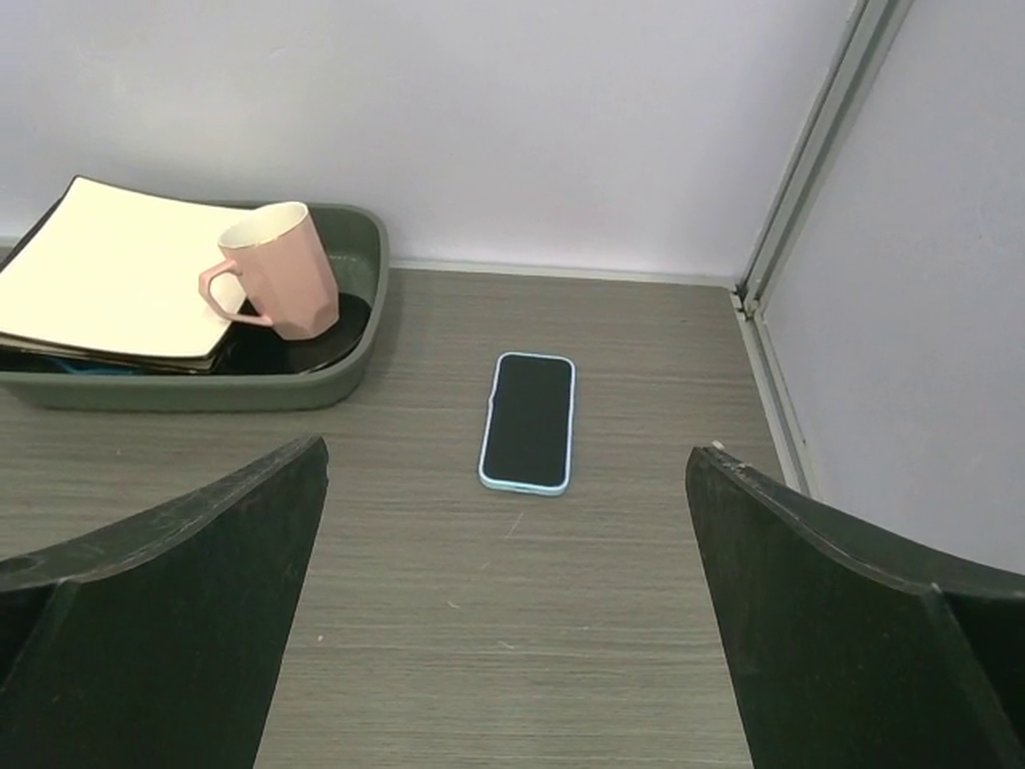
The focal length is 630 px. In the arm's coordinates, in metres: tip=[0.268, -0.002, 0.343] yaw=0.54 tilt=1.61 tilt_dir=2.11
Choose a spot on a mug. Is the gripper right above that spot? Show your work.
Mug: at (273, 249)
Where the gripper would land: (487, 764)
Error right in the image ≈ -0.194 m
Error up in the image ≈ 0.352 m
Image right, in the arm's axes = (cos(yaw), sin(yaw)) = (cos(0.54), sin(0.54)) = (0.858, 0.514)
Image up, in the arm's axes = (-sin(yaw), cos(yaw)) = (-0.514, 0.858)
Move = error right * image right + error up * image up = -0.194 * (0.858, 0.514) + 0.352 * (-0.514, 0.858) = (-0.347, 0.202) m
Goal = tip + move = (0.268, -0.002) + (-0.347, 0.202) = (-0.079, 0.200) m
Distance to move = sqrt((-0.347)^2 + 0.202^2) = 0.402 m
Lined up (within 0.02 m)? 0.402 >= 0.02, so no
